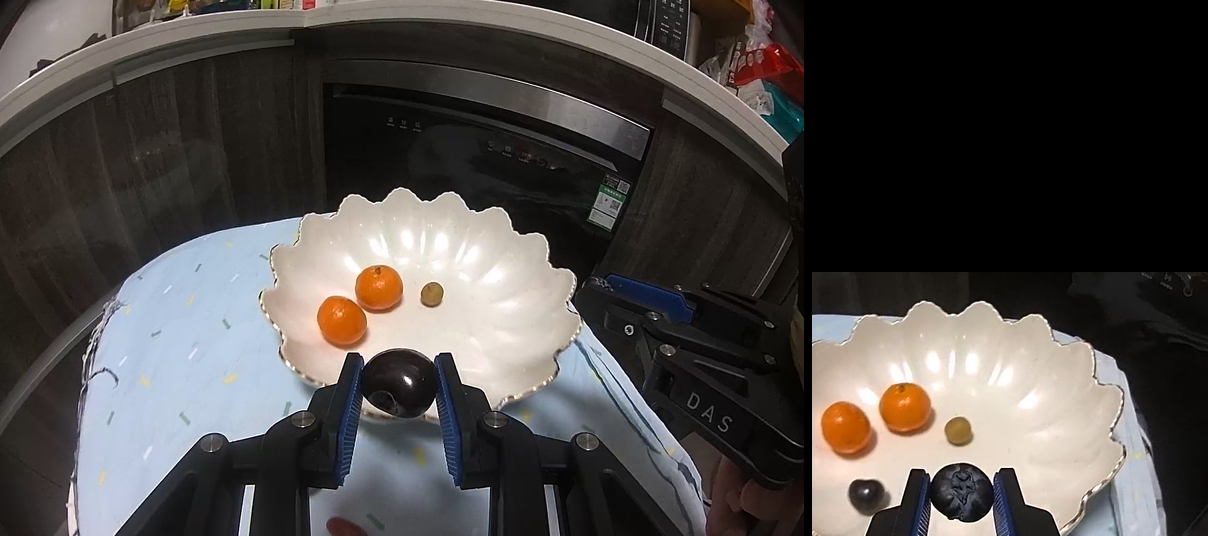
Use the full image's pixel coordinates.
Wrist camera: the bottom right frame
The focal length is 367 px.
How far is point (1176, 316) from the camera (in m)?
0.34
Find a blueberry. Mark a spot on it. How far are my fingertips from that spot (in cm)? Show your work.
Where the fingertips would meet: at (961, 482), depth ≈ 12.9 cm
Blueberry: at (962, 491), depth ≈ 11.3 cm
Forward = object depth − fingertip depth = 11.3 − 12.9 = -1.6 cm
Right of the fingertips ≈ 0.0 cm
Down from the fingertips ≈ -0.1 cm
Total distance = √(forward² + right² + down²) = √((-1.6)² + 0.0² + (-0.1)²) = 1.6 cm
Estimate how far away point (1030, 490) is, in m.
0.26
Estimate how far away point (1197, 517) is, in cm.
38.8
